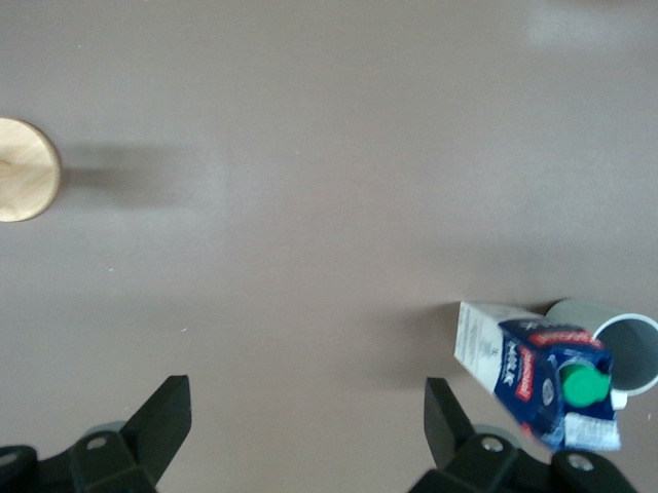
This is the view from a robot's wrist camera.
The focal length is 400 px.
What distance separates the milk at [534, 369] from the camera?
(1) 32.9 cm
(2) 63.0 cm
1
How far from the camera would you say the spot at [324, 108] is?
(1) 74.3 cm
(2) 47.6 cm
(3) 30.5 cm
2
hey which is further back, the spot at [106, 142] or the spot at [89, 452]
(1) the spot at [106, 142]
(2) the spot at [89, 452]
1
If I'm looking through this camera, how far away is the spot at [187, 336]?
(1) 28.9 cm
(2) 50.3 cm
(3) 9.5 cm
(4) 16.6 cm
2
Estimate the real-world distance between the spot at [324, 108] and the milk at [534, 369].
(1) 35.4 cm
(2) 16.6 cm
1
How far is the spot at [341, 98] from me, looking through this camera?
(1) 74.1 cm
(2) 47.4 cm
2
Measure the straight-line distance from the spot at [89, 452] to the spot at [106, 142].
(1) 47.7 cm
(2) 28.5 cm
1
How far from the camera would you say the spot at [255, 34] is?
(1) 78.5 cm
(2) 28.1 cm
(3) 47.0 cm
3
